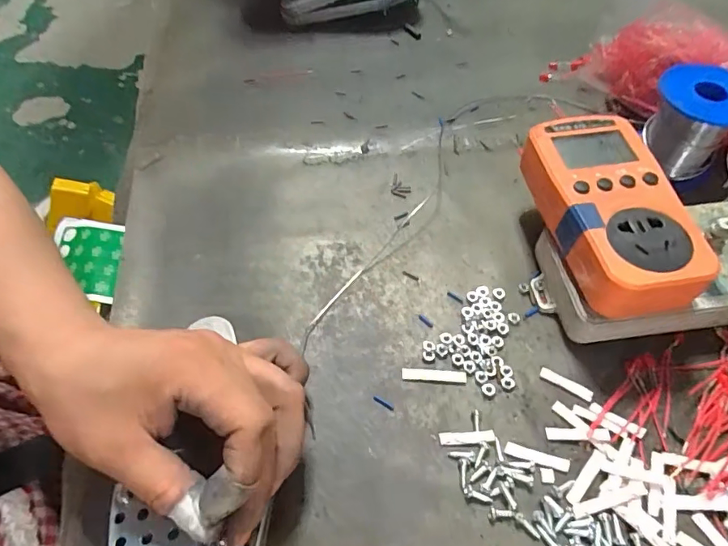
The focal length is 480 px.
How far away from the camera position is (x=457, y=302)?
0.30m

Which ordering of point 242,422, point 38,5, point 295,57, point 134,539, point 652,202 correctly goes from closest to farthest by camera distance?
point 242,422, point 134,539, point 652,202, point 295,57, point 38,5

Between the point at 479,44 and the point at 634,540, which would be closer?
the point at 634,540

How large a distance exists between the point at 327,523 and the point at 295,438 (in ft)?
0.17

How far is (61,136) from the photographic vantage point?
167.0 centimetres

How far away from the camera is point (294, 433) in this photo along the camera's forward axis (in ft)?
0.71

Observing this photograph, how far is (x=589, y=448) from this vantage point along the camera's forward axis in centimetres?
24.7

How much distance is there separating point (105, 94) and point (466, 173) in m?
1.83

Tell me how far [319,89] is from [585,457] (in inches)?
13.99

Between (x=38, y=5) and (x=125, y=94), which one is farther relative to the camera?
(x=38, y=5)

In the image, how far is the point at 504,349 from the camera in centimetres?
28.1

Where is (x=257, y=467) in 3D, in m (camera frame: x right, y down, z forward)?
(-0.040, 0.075, 0.188)

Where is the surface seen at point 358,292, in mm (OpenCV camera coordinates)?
(-3, 12, 308)

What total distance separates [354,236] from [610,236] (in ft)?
0.53

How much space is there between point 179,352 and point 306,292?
117 millimetres

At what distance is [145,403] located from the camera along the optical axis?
194mm

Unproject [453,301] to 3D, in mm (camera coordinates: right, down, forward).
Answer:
(57, 18, 302)

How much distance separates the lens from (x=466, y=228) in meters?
0.34

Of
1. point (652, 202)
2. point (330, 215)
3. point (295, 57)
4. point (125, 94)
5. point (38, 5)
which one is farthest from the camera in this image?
point (38, 5)

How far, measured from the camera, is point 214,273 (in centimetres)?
32.1

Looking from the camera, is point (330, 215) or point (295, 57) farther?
point (295, 57)

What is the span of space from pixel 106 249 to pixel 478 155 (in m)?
0.28

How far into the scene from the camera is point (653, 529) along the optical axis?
8.86 inches
